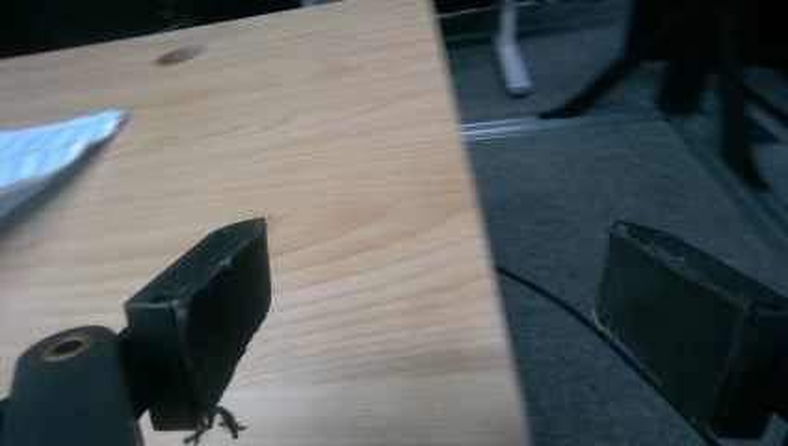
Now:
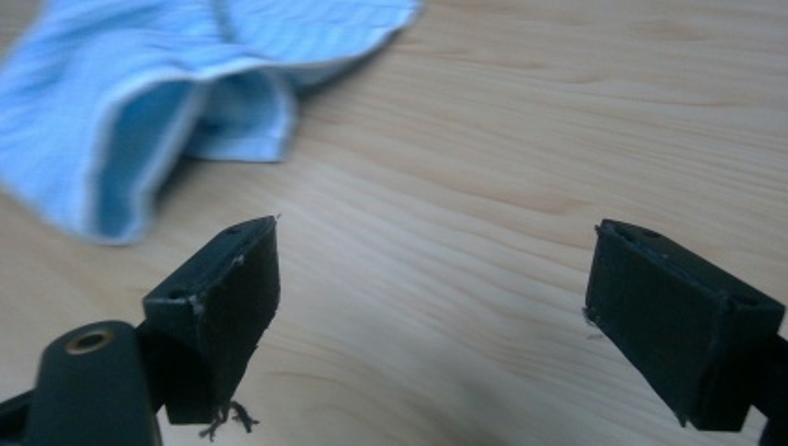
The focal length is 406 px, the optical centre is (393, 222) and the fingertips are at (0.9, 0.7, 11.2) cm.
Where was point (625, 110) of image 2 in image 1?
[312, 135]
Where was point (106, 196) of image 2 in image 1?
out of view
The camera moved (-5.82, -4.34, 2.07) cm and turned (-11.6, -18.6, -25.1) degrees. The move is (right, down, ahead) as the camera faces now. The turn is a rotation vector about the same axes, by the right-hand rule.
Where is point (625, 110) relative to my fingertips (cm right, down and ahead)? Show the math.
In image 1: (312, 135)
Lens distortion: small
Corrected for the turn = (312, 135) rotated by (11.6, 18.6, 25.1) degrees = (507, 46)
Disparity in x = 507 - 625 = -118 px
Pixels from centre = 507 - 393 = 114 px
Depth = (focal length * move right - pixels from centre * move ahead) / disparity = (406 * (-5.82) - 114 * 2.07) / (-118) = (-2362.92 - 235.98) / (-118) = -2598.9 / (-118) = 22.0 cm
Right of the camera = (x - centre x) * depth / focal length = (625 - 393) * 22.0 / 406 = 12.6 cm
Down from the camera = (y - centre y) * depth / focal length = (110 - 222) * 22.0 / 406 = -6.1 cm
From the fingertips = (right, down, depth) - fingertips = (12.6, -6.1, 22.0) - (0.9, 0.7, 11.2) = (11.7, -6.8, 10.8) cm
Would the fingertips close on that exact spot? no
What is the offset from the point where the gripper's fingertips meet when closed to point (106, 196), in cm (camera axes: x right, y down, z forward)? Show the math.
In image 1: out of view, so can't triangulate
Depth ≈ 18.7 cm
Right of the camera ≈ -13.4 cm
Down from the camera ≈ -1.2 cm
From the fingertips = (right, down, depth) - fingertips = (-13.4, -1.2, 18.7) - (0.9, 0.7, 11.2) = (-14.3, -1.9, 7.5) cm
Would the fingertips close on that exact spot? no
